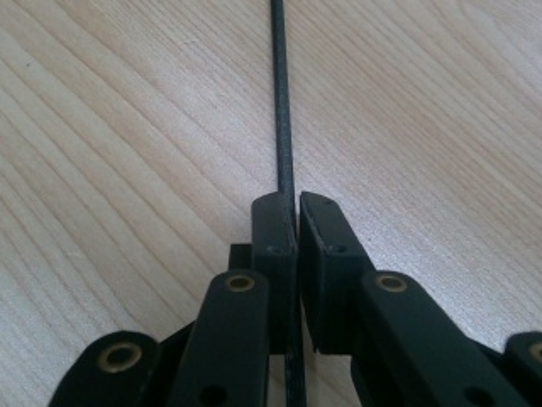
Q: Tell me the distance from the viewpoint to the rod at (280, 100). In mm, please. A rough figure will do. Reply in plain English.
A: From the viewpoint of this photo, the rod at (280, 100) is 126 mm away.
Q: Tell me the distance from the viewpoint to point (275, 60). In mm, please. A rough figure will do. Reply in plain English.
A: From the viewpoint of this photo, point (275, 60) is 131 mm away.
Q: Tell me the distance from the viewpoint to point (16, 277). In mm, please. A rough figure will do. Reply in plain English.
A: From the viewpoint of this photo, point (16, 277) is 111 mm away.
